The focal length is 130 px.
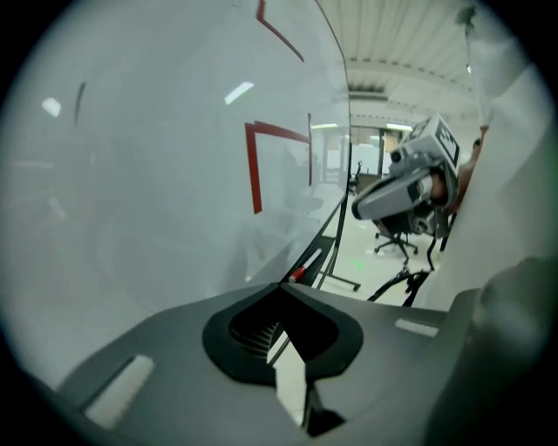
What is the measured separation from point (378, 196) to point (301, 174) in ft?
0.363

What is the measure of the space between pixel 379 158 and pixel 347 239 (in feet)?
12.790

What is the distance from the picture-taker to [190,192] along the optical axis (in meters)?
0.069

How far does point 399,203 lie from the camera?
0.114 meters

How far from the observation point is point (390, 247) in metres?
1.568

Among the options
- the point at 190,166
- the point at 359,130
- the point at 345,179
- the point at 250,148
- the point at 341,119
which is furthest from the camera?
the point at 359,130

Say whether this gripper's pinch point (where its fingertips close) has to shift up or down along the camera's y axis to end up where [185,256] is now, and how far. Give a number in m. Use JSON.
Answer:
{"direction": "up", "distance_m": 0.030}

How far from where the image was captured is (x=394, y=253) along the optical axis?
57.36 inches

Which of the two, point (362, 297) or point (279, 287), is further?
point (362, 297)

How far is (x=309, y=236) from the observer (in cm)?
28.2

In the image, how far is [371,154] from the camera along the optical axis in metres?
3.682

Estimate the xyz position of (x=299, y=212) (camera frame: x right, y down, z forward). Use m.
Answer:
(0.031, -0.014, 0.210)

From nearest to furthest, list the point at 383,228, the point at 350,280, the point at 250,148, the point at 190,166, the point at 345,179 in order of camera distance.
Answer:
the point at 190,166 → the point at 250,148 → the point at 383,228 → the point at 345,179 → the point at 350,280

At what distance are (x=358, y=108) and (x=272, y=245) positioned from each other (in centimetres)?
488.9

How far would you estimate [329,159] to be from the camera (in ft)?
1.021

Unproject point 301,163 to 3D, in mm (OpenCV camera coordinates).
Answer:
(31, -85, 183)

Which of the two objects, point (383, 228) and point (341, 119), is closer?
point (383, 228)

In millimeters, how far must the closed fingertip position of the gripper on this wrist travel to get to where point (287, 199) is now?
100

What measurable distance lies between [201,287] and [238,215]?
6.5cm

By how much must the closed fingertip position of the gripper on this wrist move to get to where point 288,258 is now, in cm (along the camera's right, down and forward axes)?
(0.5, 0.9, 10.0)

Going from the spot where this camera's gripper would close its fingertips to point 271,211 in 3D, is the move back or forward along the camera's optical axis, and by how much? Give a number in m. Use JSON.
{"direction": "forward", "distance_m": 0.034}

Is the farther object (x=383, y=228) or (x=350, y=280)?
(x=350, y=280)

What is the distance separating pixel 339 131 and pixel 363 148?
4750 mm

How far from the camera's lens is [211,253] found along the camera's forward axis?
0.090 m

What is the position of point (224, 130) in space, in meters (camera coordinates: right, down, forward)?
(-0.038, -0.063, 0.076)

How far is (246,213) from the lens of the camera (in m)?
0.113
